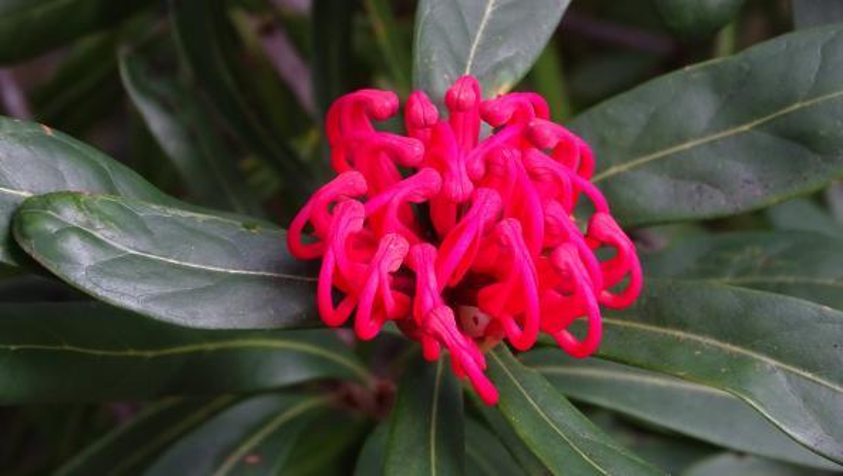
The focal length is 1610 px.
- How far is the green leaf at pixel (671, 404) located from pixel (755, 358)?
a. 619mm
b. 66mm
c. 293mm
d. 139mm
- b
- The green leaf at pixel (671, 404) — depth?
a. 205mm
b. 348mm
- b
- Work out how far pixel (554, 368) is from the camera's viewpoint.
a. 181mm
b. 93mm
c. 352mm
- c
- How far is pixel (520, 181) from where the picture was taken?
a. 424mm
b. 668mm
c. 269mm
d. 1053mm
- c
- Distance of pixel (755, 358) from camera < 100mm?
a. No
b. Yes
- a
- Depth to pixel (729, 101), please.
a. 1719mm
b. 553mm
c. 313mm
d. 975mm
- c
